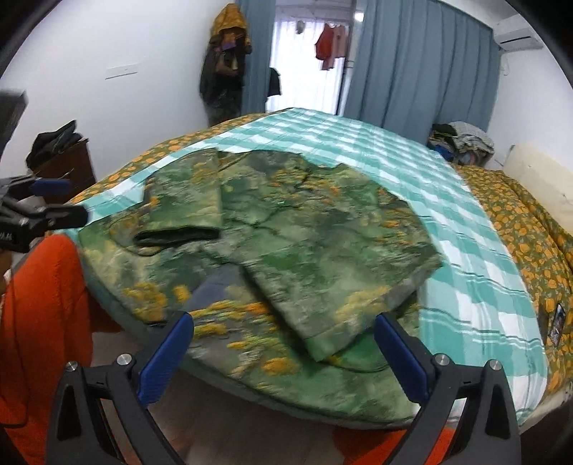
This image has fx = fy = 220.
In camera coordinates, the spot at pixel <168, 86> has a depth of 1608 mm.
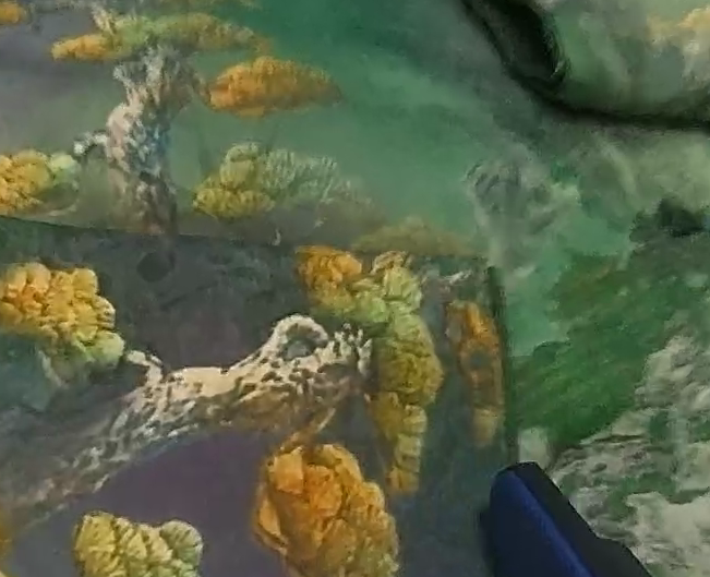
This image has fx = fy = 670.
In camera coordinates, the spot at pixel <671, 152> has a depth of 188 mm.
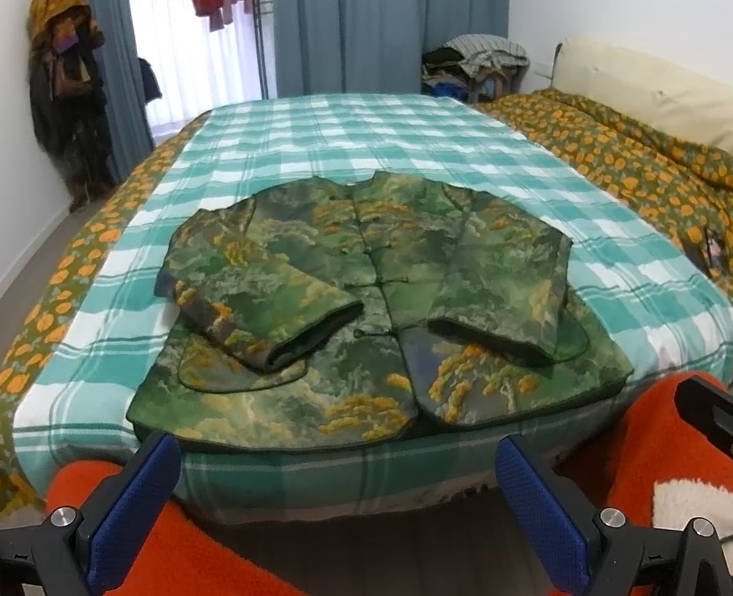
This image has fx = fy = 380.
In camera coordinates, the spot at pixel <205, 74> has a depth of 3190 mm.
